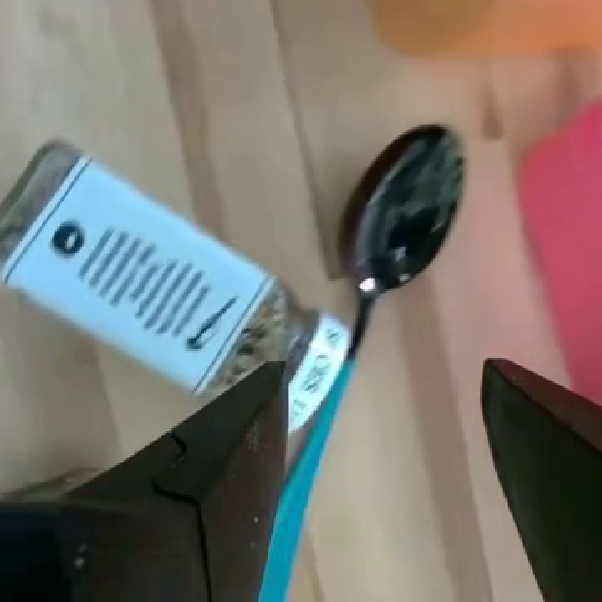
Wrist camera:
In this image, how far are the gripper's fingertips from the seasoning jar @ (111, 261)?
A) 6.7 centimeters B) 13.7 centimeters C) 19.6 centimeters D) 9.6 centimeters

D

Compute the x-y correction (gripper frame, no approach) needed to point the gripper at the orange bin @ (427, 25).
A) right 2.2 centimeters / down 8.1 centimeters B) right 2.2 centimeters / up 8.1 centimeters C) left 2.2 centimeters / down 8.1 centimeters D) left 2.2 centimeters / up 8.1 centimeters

B

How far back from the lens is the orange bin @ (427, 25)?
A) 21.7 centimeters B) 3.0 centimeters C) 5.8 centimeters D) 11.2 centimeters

A

